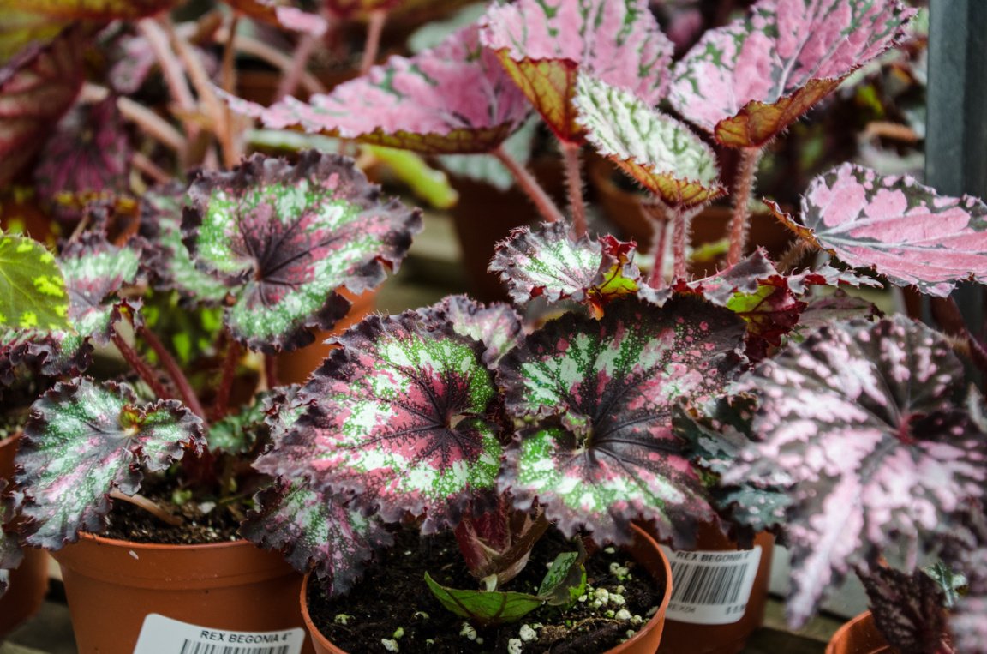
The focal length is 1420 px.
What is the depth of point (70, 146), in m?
0.759
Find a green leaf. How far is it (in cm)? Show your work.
Position in the image: (485, 603)
Edges: (428, 589), (539, 607)
Apparent size = sqrt((539 - 428)^2 + (607 - 589)^2) = 112 px
Physical size: about 3.7 cm
Depth = focal length * physical size / apparent size = 1420 * 3.7 / 112 = 46.9 cm
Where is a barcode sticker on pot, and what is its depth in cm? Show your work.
Position in the image: (711, 585)
Edges: (668, 603), (760, 561)
Apparent size = sqrt((760 - 668)^2 + (603 - 561)^2) = 101 px
Physical size: about 3.8 cm
Depth = focal length * physical size / apparent size = 1420 * 3.8 / 101 = 53.4 cm
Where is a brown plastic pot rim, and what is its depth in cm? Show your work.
Position in the image: (172, 562)
Edges: (51, 555), (294, 570)
Apparent size = sqrt((294 - 51)^2 + (570 - 555)^2) = 243 px
Physical size: about 8.8 cm
Depth = focal length * physical size / apparent size = 1420 * 8.8 / 243 = 51.4 cm
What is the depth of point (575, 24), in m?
0.572
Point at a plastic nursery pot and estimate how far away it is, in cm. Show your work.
Position in the image: (702, 222)
Edges: (589, 183), (786, 246)
Apparent size = sqrt((786 - 589)^2 + (246 - 183)^2) = 207 px
Physical size: about 11.2 cm
Depth = focal length * physical size / apparent size = 1420 * 11.2 / 207 = 76.8 cm
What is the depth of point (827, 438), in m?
0.407
